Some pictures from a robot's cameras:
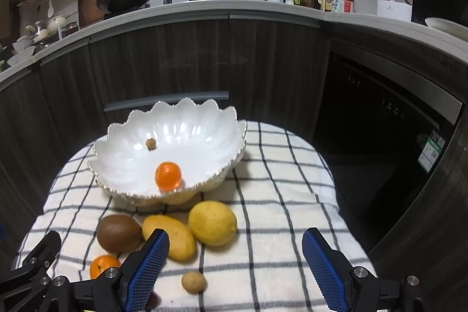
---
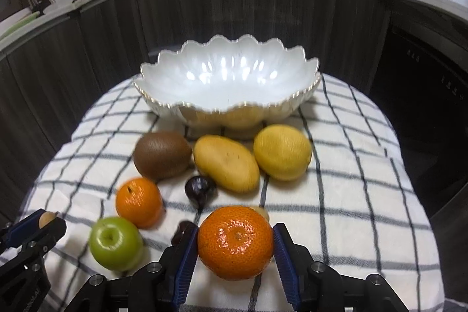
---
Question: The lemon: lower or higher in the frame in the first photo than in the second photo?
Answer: lower

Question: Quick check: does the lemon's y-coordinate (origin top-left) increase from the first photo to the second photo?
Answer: no

